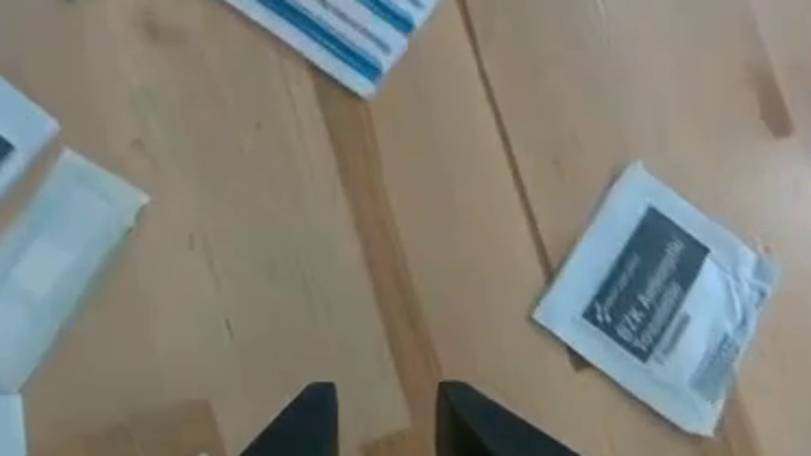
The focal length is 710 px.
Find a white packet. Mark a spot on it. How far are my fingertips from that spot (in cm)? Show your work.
Where the fingertips would meet: at (404, 419), depth ≈ 10.9 cm
White packet: at (659, 293), depth ≈ 18.1 cm
Ahead = object depth - fingertip depth = 18.1 - 10.9 = 7.2 cm
Right of the fingertips ≈ 7.2 cm
Down from the fingertips ≈ -2.0 cm
Distance = √(ahead² + right² + down²) = √(7.2² + 7.2² + (-2.0)²) = 10.4 cm
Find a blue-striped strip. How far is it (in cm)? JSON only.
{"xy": [291, 12], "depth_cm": 17.5}
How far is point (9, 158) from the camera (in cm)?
15.8
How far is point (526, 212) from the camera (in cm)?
17.9
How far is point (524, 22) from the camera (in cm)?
18.7
